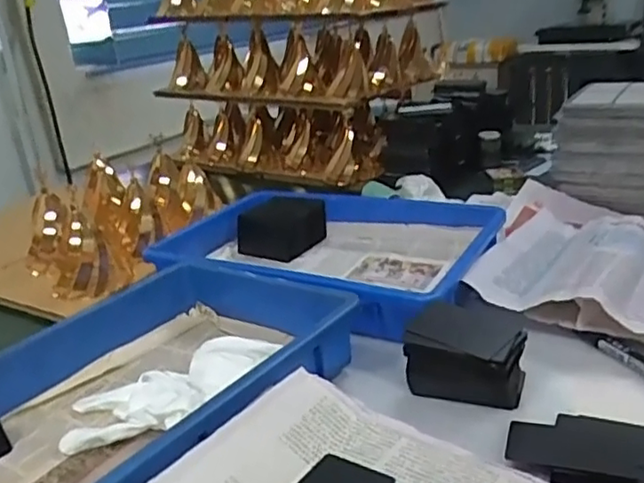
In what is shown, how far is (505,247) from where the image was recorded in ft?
2.273

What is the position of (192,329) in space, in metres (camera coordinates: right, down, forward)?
(-0.134, 0.092, 0.665)

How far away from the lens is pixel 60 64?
199.9cm

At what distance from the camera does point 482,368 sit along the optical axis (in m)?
0.485

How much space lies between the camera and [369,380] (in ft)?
1.813

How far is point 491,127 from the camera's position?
1.060 meters

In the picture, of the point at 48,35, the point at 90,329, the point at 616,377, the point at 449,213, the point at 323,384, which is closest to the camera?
the point at 323,384

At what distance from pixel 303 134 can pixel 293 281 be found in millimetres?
683

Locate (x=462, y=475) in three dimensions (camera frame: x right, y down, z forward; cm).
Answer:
(8.6, 14.4, 38.8)

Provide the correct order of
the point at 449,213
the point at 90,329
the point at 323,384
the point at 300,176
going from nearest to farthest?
the point at 323,384 → the point at 90,329 → the point at 449,213 → the point at 300,176

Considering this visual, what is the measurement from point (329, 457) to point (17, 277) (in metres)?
0.566

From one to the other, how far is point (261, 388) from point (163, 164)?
626mm

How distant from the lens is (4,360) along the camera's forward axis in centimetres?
56.8

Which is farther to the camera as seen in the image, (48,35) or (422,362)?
(48,35)

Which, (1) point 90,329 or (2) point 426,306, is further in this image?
(1) point 90,329

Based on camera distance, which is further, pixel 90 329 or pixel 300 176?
pixel 300 176

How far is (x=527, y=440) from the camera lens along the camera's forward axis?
1.505 feet

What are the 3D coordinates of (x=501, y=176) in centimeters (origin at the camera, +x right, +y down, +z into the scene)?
(28.5, -10.4, 99.8)

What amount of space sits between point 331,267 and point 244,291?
208mm

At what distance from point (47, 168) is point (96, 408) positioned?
4.855 feet

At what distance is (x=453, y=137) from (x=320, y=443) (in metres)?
0.700

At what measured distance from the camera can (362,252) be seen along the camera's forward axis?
821 mm

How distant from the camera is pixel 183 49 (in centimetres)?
125.7
